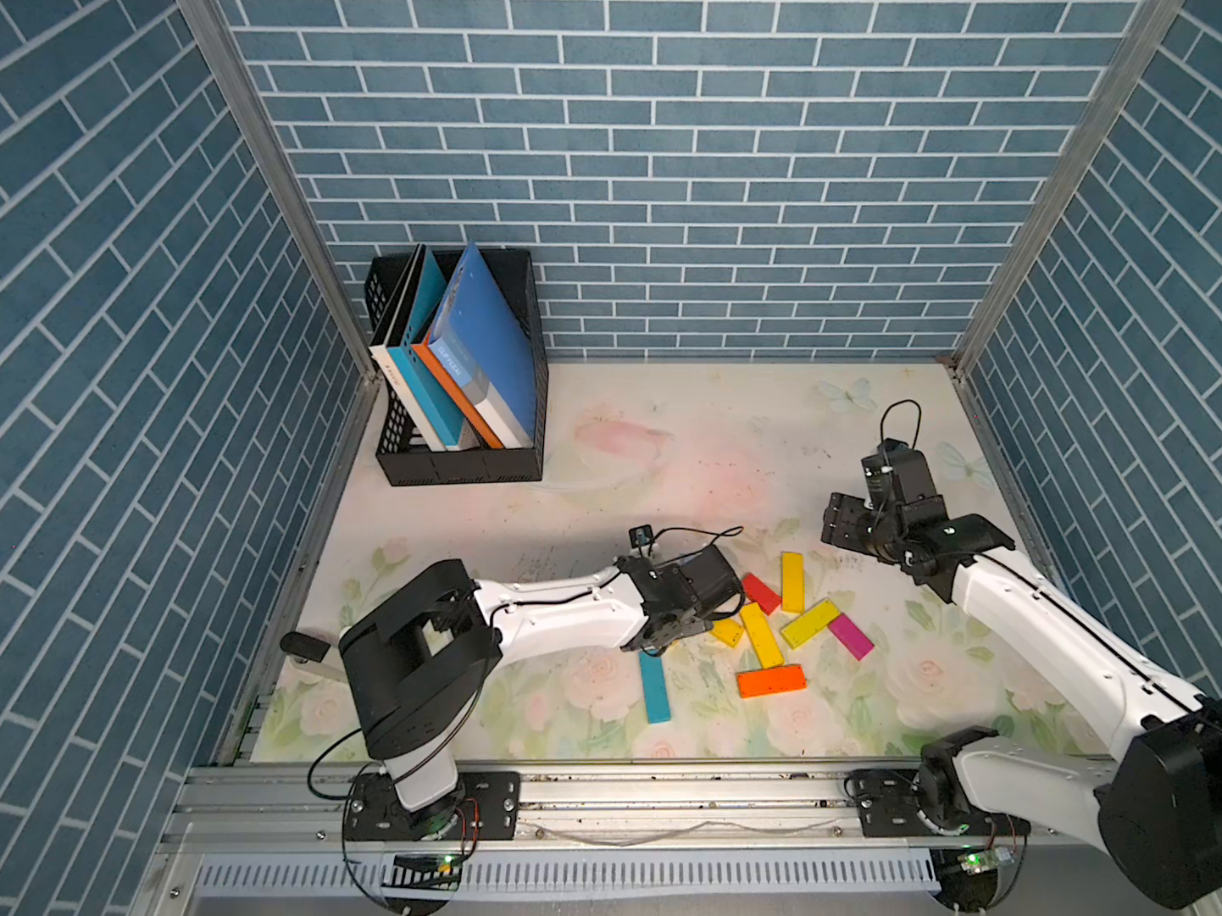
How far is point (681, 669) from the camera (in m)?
0.86
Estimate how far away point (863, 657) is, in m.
0.87
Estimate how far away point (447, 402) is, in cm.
92.4
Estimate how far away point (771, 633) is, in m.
0.89
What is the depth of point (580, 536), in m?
1.01
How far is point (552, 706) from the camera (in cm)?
83.2
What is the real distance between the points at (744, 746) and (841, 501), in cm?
34.0
